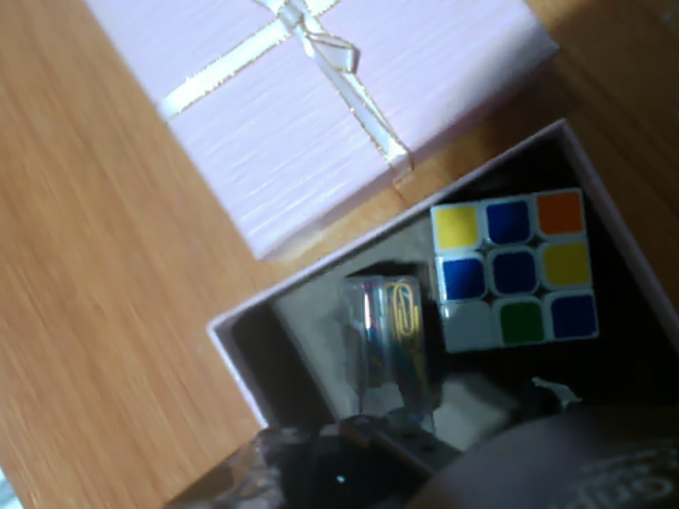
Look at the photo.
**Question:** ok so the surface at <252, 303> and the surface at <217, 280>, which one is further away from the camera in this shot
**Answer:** The surface at <217, 280>

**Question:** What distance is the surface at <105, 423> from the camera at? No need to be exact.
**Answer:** 0.31 m

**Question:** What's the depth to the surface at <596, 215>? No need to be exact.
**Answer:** 0.23 m

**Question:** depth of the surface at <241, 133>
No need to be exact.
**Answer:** 0.27 m

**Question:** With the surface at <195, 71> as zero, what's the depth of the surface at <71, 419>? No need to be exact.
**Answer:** 0.04 m

